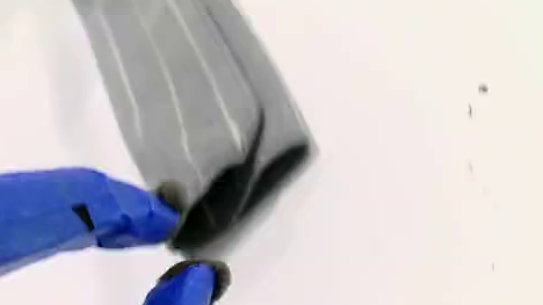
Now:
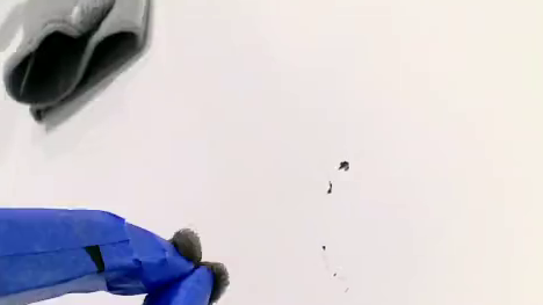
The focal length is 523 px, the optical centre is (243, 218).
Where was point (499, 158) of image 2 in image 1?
out of view
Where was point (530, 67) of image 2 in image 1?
out of view
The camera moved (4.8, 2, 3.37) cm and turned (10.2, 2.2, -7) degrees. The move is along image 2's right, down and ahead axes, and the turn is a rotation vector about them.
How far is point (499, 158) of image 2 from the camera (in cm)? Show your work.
Match in image 1: out of view, so can't triangulate
Depth: about 14.5 cm
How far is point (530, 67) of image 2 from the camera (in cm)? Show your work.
Match in image 1: out of view, so can't triangulate
Depth: about 14.7 cm
